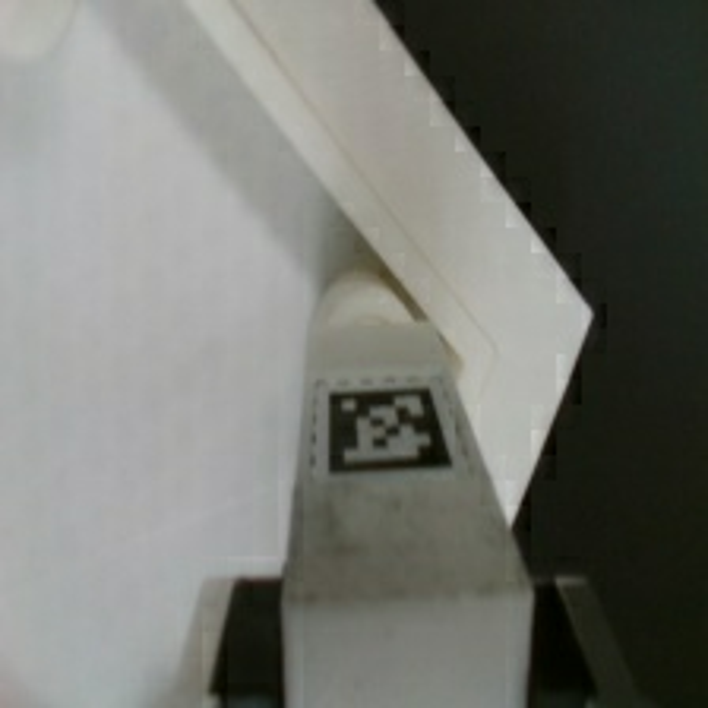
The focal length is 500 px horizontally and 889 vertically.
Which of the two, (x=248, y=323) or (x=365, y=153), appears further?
(x=248, y=323)

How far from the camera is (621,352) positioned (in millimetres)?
173

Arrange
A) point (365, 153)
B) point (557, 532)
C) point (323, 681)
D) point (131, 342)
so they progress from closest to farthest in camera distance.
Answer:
point (323, 681), point (365, 153), point (131, 342), point (557, 532)

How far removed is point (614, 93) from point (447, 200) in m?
0.07

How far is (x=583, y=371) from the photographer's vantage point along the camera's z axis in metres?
0.17

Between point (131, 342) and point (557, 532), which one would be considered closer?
point (131, 342)

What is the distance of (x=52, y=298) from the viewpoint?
0.478ft

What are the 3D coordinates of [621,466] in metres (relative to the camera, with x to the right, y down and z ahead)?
(0.092, 0.023, 0.177)

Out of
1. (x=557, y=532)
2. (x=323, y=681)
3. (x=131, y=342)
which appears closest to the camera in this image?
(x=323, y=681)

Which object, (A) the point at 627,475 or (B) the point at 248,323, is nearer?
(B) the point at 248,323

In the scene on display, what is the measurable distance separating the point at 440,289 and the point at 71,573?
0.403 feet

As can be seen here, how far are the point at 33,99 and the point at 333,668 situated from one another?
132mm

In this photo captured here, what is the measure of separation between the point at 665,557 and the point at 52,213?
214 millimetres

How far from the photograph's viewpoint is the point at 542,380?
14.0cm

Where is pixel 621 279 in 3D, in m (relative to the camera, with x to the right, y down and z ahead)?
(0.089, -0.013, 0.170)

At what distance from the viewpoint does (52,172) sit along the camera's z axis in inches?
5.59

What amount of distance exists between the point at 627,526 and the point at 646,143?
0.247 feet

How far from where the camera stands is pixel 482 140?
0.523ft

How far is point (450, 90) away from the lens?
15.6cm

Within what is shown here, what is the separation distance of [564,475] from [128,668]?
0.491 feet

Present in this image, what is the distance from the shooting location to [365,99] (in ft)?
0.41

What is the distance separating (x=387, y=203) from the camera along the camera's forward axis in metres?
0.13

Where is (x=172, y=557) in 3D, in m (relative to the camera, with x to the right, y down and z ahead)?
(-0.059, 0.037, 0.158)
